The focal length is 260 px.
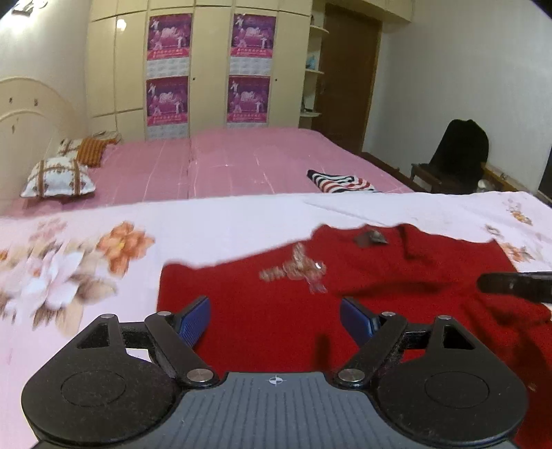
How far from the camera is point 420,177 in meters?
1.995

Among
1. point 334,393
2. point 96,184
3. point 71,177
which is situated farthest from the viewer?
point 96,184

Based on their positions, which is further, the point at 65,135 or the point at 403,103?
the point at 403,103

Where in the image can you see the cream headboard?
(31, 107)

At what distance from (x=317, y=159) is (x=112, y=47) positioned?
6.689ft

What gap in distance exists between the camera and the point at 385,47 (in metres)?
2.402

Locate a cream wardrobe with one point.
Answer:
(210, 69)

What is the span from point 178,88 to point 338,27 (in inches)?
77.27

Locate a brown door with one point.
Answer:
(352, 79)

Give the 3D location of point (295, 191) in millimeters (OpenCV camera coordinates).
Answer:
(73, -176, 923)

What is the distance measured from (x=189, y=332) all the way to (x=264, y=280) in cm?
12.4

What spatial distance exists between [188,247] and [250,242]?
0.067 metres

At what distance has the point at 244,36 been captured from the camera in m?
1.742

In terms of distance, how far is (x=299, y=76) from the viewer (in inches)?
83.32

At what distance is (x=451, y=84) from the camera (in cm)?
177.3

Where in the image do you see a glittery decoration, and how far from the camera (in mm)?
(297, 269), 242 mm

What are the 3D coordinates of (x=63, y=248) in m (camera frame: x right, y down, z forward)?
(-0.252, 0.010, 0.230)

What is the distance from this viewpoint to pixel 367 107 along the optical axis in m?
2.922

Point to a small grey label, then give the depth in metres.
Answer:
(371, 238), 0.288 metres

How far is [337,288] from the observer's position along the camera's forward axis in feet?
0.739

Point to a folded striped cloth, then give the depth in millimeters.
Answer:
(342,181), 1018 millimeters

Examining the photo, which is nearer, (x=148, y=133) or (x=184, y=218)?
(x=184, y=218)

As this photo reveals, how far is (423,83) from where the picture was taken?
6.918ft
